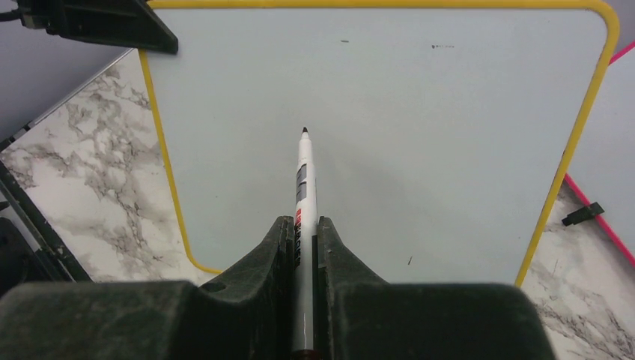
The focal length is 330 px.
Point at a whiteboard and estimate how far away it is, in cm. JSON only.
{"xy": [433, 94], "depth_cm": 23.4}
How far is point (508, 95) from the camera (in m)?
0.223
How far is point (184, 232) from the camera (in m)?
0.355
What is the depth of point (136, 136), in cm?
51.5
